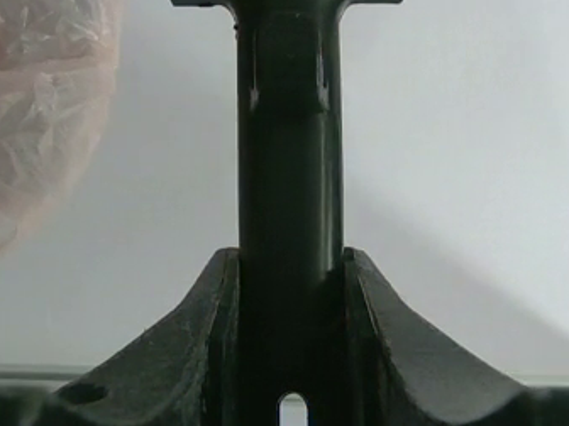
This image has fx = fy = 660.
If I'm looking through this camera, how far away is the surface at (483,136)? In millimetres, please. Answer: Approximately 571 mm.
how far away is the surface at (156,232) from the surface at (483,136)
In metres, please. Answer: My estimate is 0.311 m.
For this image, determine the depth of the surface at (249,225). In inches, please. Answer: I'd estimate 5.2 in.
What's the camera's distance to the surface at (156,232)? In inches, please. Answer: The depth is 24.7 in.
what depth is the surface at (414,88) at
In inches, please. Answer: It's roughly 21.1 in from the lens.
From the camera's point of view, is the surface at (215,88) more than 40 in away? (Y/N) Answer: N
